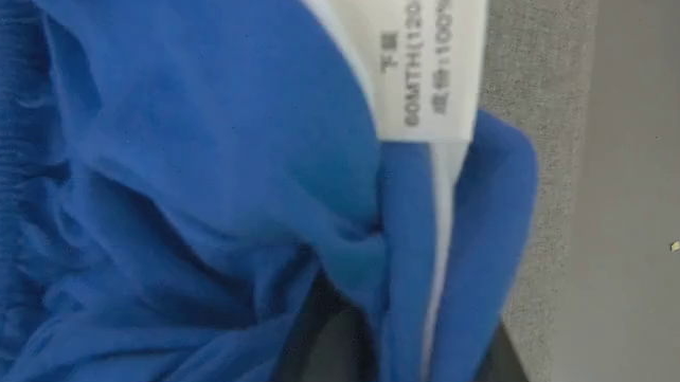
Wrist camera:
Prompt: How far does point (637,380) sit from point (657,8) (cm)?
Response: 45.2 centimeters

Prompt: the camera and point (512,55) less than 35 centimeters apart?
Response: Yes

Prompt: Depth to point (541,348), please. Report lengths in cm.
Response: 19.6 centimeters, roughly.

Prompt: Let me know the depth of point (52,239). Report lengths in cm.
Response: 11.4 centimeters or so.

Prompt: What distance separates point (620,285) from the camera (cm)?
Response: Around 60.3 centimeters.

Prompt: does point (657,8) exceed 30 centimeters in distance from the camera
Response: Yes

